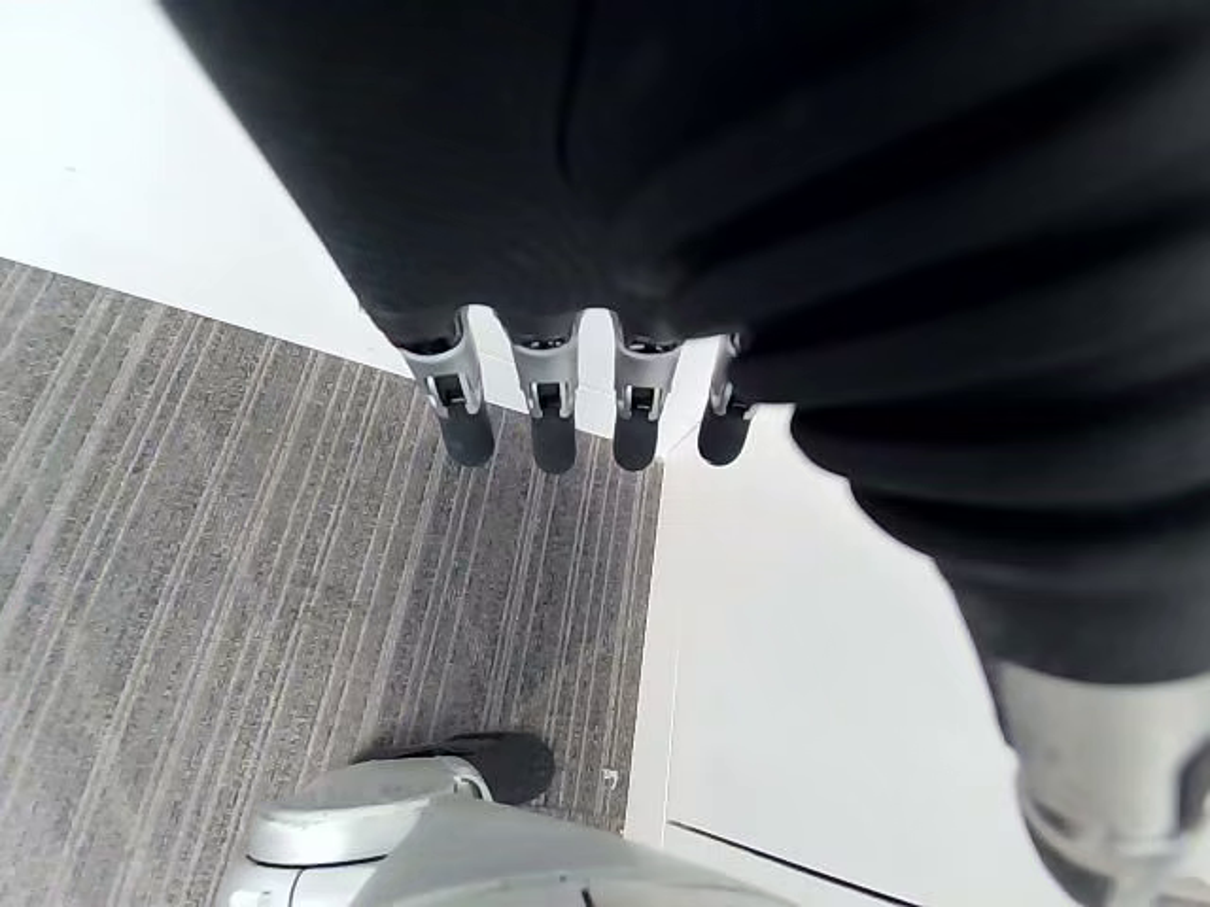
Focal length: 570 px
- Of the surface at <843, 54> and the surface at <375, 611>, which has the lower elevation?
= surface at <375, 611>
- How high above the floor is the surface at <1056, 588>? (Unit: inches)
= 23.2
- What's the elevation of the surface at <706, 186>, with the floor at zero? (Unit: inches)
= 23.6
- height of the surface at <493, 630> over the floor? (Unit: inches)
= 0.0
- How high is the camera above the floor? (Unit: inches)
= 25.3
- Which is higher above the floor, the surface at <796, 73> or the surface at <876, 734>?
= surface at <796, 73>
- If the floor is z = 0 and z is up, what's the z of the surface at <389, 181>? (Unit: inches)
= 23.1
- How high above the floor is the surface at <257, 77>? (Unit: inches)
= 23.5
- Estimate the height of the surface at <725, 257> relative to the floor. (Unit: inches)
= 23.4
